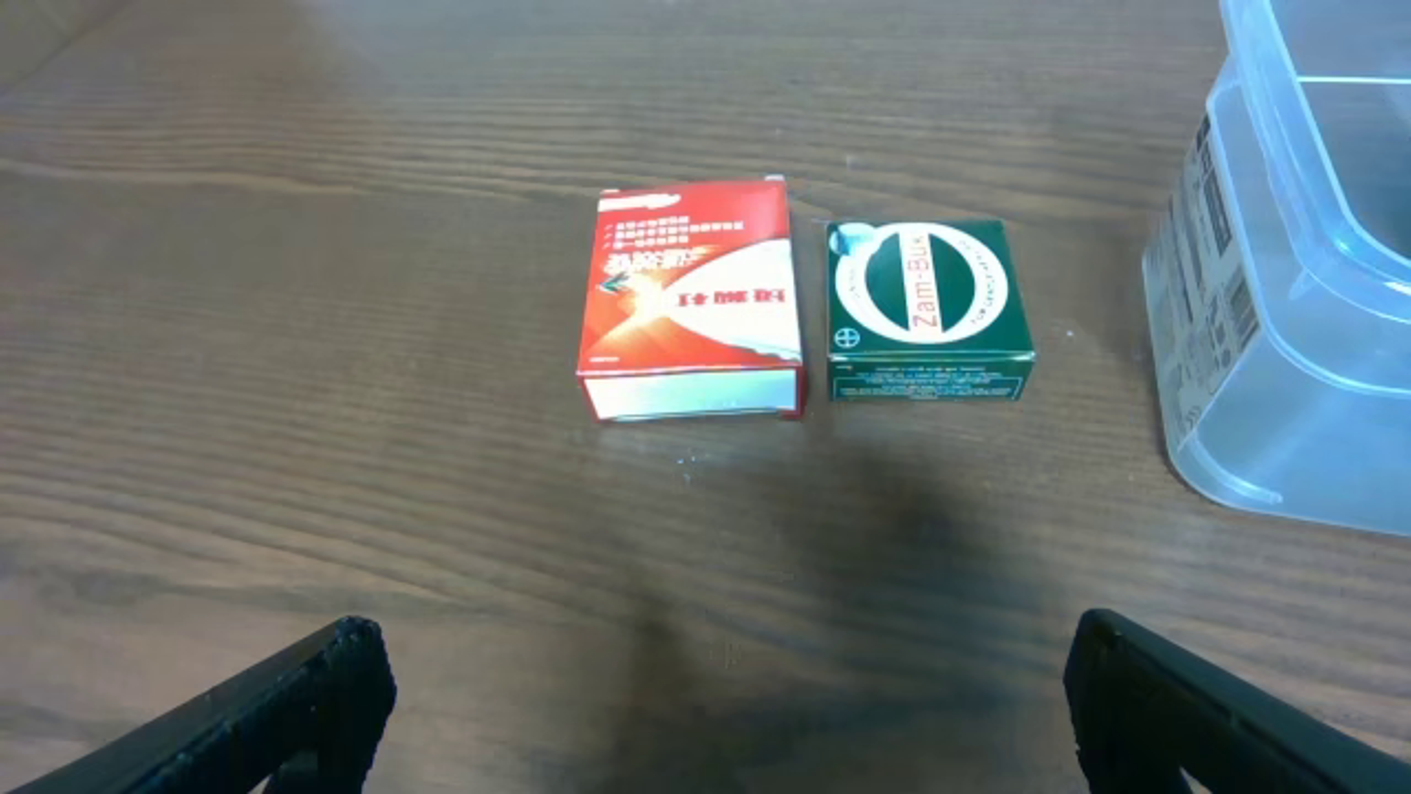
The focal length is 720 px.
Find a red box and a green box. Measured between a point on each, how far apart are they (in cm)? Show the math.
Red box: pixel (693, 351), depth ≈ 22.6 cm
Green box: pixel (929, 327), depth ≈ 22.6 cm
Difference across the image ≈ 7.5 cm
Depth difference = 22.6 - 22.6 = 0.0 cm
Straight-line distance = √(difference across the image² + depth difference²) = √(7.5² + 0.0²) = 7.5 cm
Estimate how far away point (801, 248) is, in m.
0.287
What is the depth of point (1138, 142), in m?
0.304
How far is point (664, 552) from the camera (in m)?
0.219
